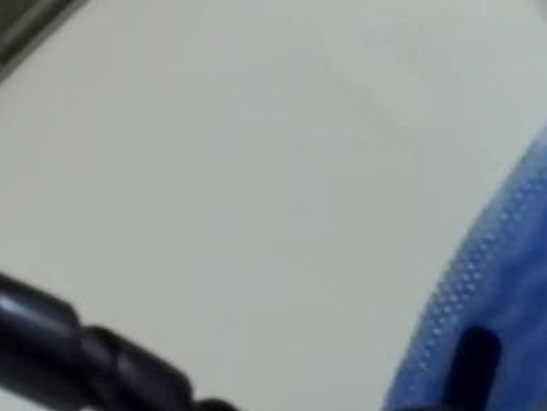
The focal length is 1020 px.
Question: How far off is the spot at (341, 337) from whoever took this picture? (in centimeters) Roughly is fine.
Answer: 33 centimeters.

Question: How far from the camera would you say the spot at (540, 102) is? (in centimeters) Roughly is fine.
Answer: 31 centimeters.

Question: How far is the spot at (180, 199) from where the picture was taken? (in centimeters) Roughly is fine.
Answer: 33 centimeters.

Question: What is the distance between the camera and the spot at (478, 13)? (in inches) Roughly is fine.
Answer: 12 inches.

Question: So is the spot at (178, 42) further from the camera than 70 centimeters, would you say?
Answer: No.

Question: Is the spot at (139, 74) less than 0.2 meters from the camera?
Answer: No.

